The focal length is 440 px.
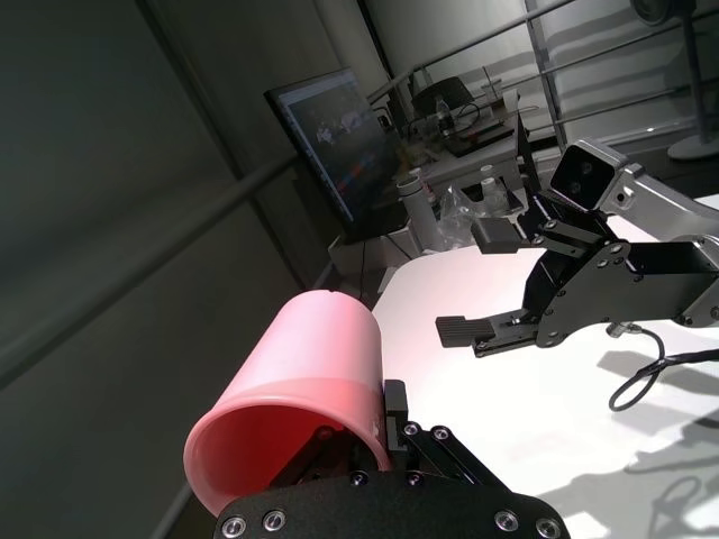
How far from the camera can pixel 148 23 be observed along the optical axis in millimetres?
1206

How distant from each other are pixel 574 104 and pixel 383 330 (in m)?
2.696

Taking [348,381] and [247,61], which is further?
[247,61]

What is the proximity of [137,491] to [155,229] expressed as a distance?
0.565 metres

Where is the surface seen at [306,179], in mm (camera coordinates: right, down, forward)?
(-154, -278, 1365)

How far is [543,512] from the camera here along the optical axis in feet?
0.309

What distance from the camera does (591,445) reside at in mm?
365

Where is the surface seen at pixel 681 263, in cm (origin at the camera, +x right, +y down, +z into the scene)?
(18.4, -0.3, 24.7)

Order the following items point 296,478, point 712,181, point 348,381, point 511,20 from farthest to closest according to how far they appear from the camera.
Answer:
1. point 511,20
2. point 712,181
3. point 348,381
4. point 296,478

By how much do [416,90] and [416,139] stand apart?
1188 mm

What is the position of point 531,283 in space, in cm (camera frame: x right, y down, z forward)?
(10.5, 0.9, 26.2)

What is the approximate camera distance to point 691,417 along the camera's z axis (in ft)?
1.145

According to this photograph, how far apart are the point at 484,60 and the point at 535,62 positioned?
1.019 feet

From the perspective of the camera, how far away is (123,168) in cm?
100.5

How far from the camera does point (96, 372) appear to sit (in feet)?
2.692

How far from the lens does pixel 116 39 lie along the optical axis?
3.559 feet

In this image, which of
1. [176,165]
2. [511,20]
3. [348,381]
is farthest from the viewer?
[511,20]

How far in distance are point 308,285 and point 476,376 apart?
111.3 centimetres

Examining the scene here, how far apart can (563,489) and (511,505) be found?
0.996 feet

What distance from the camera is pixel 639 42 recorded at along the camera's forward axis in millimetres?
2422

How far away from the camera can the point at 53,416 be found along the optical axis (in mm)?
737

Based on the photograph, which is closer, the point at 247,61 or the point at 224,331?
the point at 224,331

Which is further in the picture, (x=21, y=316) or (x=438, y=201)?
(x=438, y=201)
